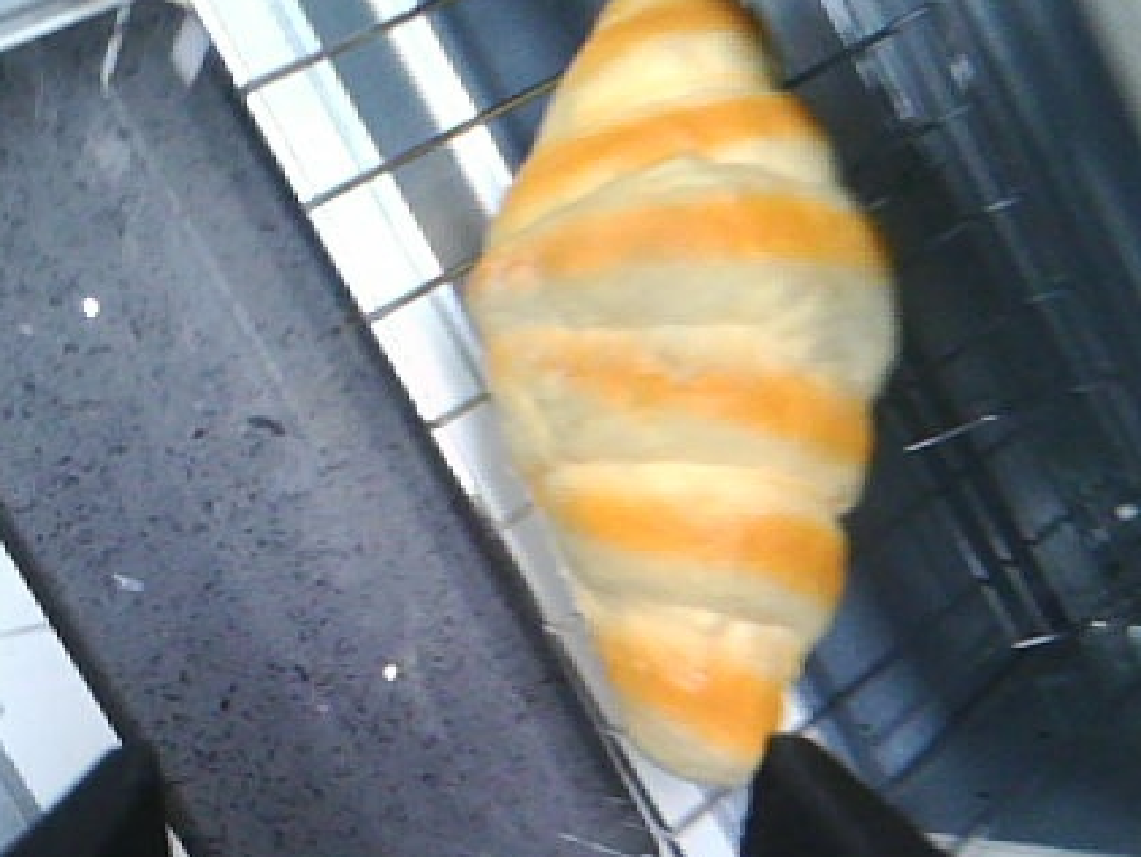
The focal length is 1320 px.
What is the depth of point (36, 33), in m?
0.268
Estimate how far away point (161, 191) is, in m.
0.304
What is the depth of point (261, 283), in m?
0.312
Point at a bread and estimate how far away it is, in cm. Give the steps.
Location: (681, 315)
Edge pixels: (511, 443), (890, 289)
Apparent span = √((890 - 511)² + (443 - 289)²) = 409 px
Physical span ≈ 7.2 cm
Distance from the camera = focal length · physical span / apparent span = 1320 · 7.2 / 409 = 23.2 cm
